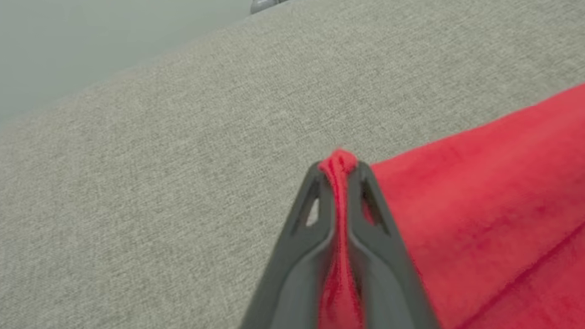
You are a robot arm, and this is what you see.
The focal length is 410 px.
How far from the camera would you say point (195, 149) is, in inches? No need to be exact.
8 in.

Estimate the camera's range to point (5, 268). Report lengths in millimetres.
189 mm.

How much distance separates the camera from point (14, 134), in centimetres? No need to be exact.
28 cm.

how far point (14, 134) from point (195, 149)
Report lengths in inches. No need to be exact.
6 in.

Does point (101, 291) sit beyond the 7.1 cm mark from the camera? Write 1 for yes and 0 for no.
1

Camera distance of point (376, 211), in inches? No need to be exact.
3 in.

